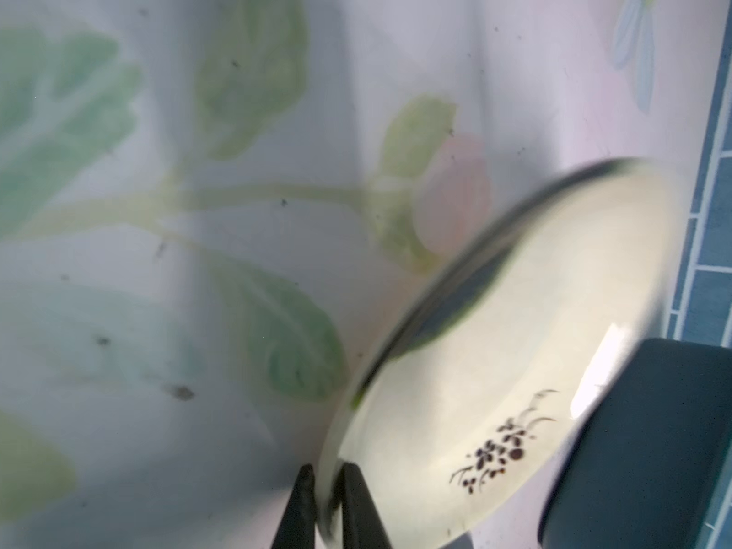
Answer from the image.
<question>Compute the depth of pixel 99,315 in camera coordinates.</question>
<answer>5.4 cm</answer>
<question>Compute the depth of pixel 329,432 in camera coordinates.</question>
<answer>9.6 cm</answer>
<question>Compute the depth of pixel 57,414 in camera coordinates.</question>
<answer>5.1 cm</answer>
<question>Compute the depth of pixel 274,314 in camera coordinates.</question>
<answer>7.9 cm</answer>
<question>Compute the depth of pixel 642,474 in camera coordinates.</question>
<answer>23.5 cm</answer>
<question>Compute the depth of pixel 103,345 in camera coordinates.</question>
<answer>5.5 cm</answer>
